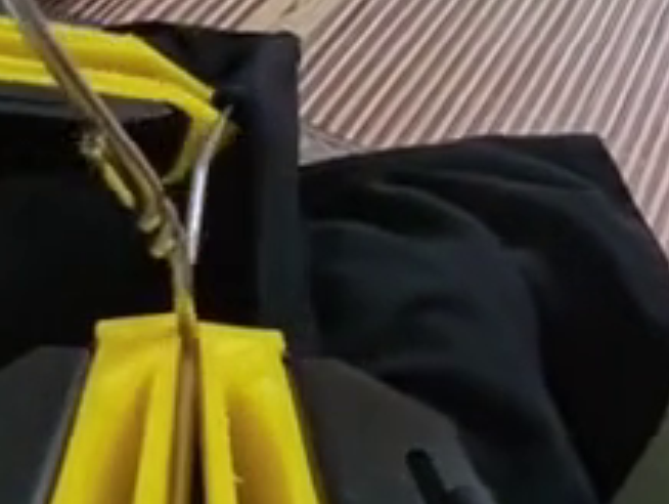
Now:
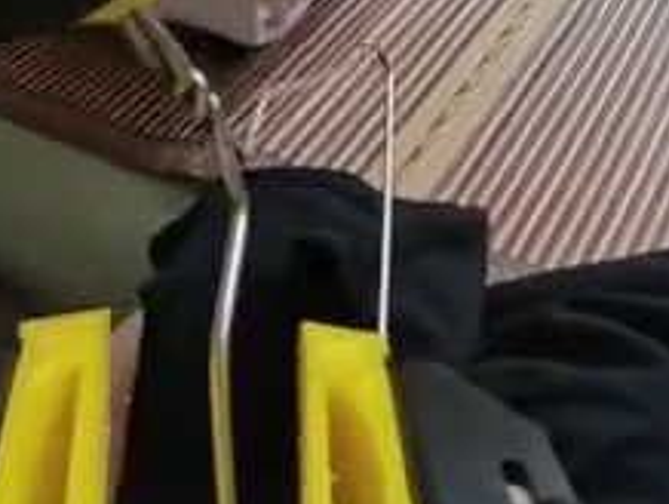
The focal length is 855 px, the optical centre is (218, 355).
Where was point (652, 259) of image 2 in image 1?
[480, 143]
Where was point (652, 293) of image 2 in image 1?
[472, 171]
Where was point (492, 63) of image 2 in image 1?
out of view
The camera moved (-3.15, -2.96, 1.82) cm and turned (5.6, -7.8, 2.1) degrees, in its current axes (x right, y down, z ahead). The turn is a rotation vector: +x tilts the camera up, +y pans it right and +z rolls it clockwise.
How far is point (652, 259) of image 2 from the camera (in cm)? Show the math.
In image 1: (480, 143)
Lens distortion: too large to triangulate
Depth ≈ 46.3 cm
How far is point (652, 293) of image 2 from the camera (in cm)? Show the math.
In image 1: (472, 171)
Lens distortion: too large to triangulate
Depth ≈ 44.0 cm
